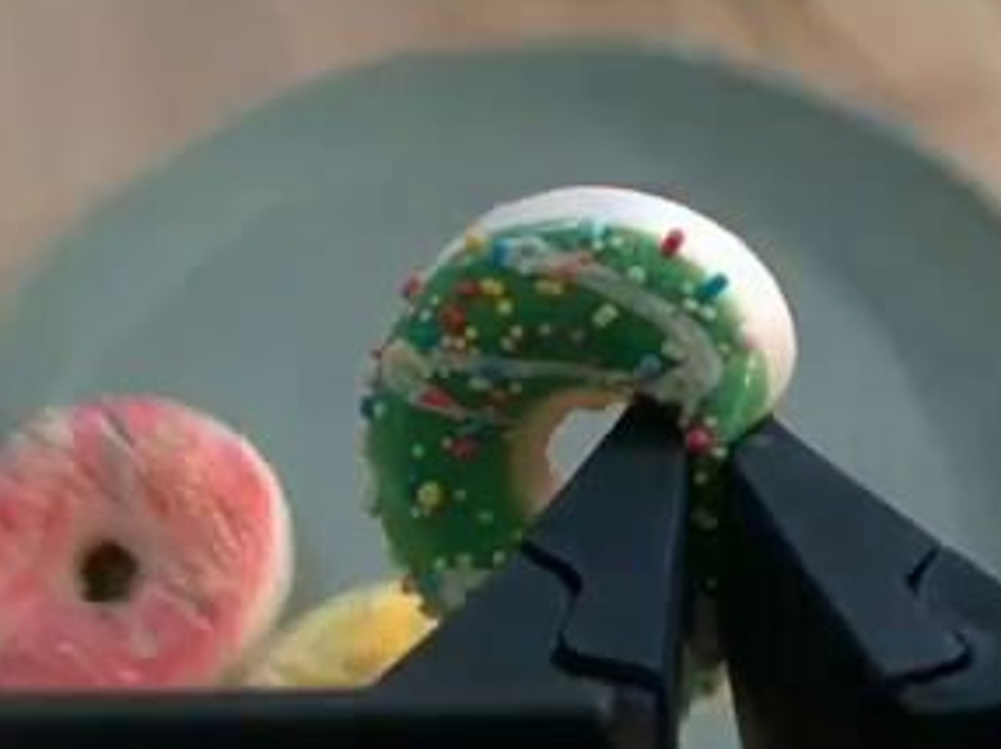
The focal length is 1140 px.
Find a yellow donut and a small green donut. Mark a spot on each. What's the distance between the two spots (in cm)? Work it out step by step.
Yellow donut: at (327, 642), depth ≈ 14.2 cm
Small green donut: at (575, 393), depth ≈ 10.3 cm
Gap across the image ≈ 4.8 cm
Depth gap = 14.2 - 10.3 = 3.9 cm
Total distance = √(gap across the image² + depth gap²) = √(4.8² + 3.9²) = 6.2 cm
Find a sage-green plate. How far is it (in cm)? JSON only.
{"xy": [995, 355], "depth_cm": 18.4}
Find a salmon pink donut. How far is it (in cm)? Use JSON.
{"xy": [106, 540], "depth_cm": 15.1}
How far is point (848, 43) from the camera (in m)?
0.237
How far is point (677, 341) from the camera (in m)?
0.097
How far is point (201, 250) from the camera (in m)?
0.192
